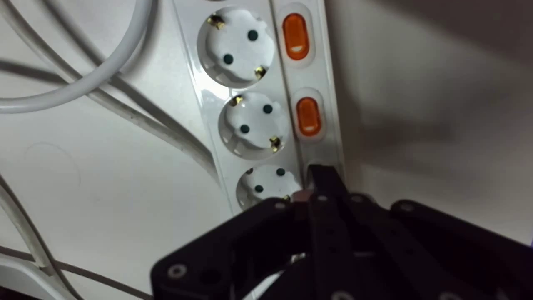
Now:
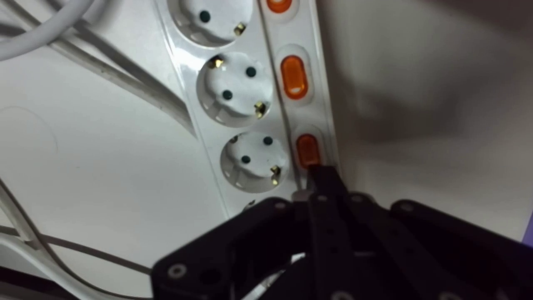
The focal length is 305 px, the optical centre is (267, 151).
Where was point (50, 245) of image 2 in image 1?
[62, 271]
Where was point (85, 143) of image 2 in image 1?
[107, 178]
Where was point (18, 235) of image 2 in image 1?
[34, 260]
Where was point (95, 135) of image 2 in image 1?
[118, 170]
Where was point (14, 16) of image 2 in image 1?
[59, 69]
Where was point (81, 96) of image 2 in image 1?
[108, 135]
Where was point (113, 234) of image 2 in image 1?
[125, 264]
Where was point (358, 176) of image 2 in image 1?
hidden
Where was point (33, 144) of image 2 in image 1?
[58, 177]
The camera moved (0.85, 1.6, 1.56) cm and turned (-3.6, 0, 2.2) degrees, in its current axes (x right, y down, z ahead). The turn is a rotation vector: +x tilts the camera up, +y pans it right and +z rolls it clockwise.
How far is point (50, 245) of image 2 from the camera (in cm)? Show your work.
Same point in image 1: (62, 271)
Lens distortion: small
With the camera's turn undone = (62, 271) rotated by (3.6, 0, -2.2) degrees = (71, 257)
Disparity in x = 71 − 50 = 21 px
Pixels from centre = 71 − 267 = -196 px
Depth = (focal length × move right − pixels from centre × move ahead) ÷ disparity = (305 × 0.85 − (-196) × 1.56) ÷ 21 = (259.25 − (-305.76)) ÷ 21 = 565.01 ÷ 21 = 26.9 cm
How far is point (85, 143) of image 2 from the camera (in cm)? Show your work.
Same point in image 1: (107, 178)
Lens distortion: small
With the camera's turn undone = (107, 178) rotated by (3.6, 0, -2.2) degrees = (108, 165)
Disparity in x = 108 − 85 = 23 px
Pixels from centre = 108 − 267 = -159 px
Depth = (focal length × move right − pixels from centre × move ahead) ÷ disparity = (305 × 0.85 − (-159) × 1.56) ÷ 23 = (259.25 − (-248.04)) ÷ 23 = 507.29 ÷ 23 = 22.1 cm
